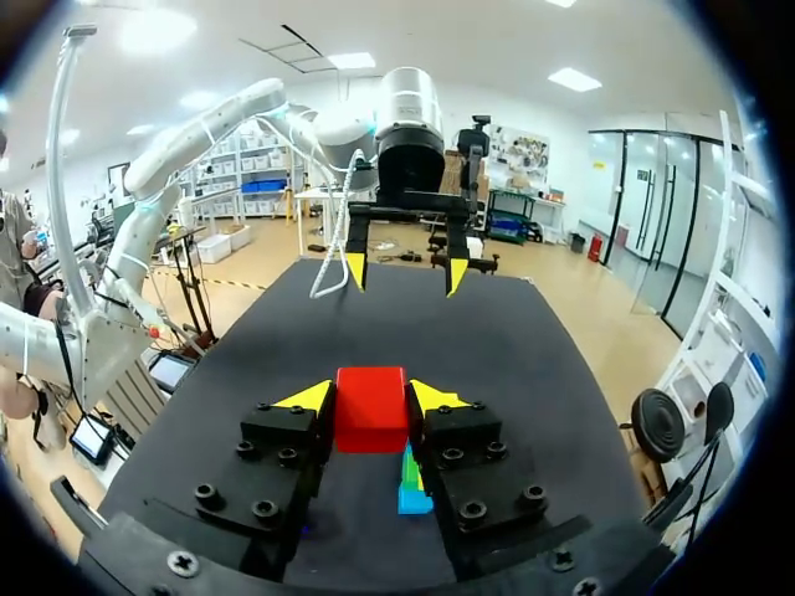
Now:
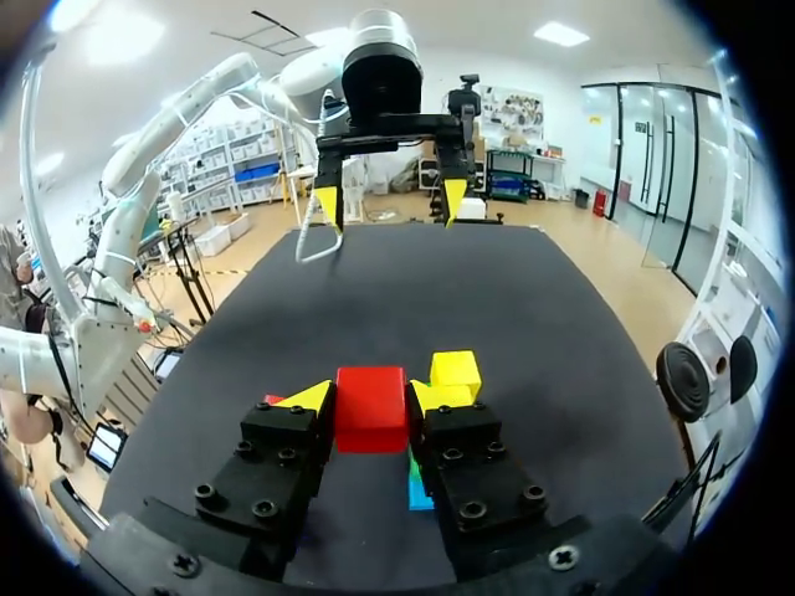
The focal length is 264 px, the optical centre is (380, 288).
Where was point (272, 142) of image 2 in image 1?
[282, 158]
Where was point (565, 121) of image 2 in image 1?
[570, 165]
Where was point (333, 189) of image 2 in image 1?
[361, 255]
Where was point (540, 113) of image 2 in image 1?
[546, 156]
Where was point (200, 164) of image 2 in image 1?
[210, 170]
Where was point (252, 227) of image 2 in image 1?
[253, 241]
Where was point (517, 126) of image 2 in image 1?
[522, 167]
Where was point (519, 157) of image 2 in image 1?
[521, 199]
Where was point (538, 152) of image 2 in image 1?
[540, 195]
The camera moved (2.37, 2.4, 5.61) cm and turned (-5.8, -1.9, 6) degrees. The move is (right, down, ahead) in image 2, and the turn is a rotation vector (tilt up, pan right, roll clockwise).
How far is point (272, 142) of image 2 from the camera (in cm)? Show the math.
In image 1: (282, 158)
Lens distortion: too large to triangulate
Depth by eye ≈ 363.3 cm
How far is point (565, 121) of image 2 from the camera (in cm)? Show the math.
In image 1: (570, 165)
Lens distortion: too large to triangulate
Depth by eye ≈ 298.8 cm
